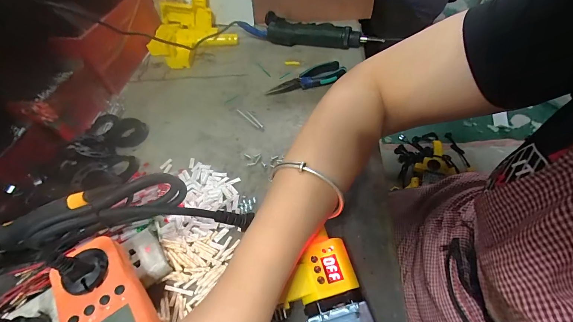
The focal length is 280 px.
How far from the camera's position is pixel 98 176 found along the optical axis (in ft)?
1.284

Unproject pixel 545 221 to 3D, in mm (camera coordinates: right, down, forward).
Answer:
(184, 43, 200)

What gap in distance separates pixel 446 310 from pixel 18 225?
0.496 m

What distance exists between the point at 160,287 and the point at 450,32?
0.387 m

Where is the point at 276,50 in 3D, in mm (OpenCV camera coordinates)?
(-22, -246, 628)

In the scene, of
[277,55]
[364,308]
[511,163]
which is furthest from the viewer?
[277,55]

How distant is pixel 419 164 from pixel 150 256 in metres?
1.108

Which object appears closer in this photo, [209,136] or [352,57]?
[209,136]

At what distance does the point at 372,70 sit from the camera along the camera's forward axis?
27.5 centimetres

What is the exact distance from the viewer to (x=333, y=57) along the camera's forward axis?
61.9 centimetres

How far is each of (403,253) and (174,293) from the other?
0.368 m

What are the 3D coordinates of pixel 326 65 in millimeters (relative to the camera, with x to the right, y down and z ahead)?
(79, -188, 554)

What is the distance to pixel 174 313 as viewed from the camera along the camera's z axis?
0.988ft

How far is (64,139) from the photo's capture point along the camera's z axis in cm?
47.8

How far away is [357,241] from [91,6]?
2.373 ft

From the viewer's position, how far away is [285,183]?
8.97 inches

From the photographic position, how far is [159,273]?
31.5 cm

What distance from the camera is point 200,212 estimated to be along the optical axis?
0.791ft

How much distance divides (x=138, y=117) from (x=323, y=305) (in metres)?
0.444

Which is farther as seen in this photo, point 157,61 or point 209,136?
point 157,61

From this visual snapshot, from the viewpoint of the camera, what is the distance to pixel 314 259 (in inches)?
10.81

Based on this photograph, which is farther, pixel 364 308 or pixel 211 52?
pixel 211 52

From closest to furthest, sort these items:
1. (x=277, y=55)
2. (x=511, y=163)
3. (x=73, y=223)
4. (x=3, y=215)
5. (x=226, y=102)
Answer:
(x=73, y=223) → (x=511, y=163) → (x=3, y=215) → (x=226, y=102) → (x=277, y=55)
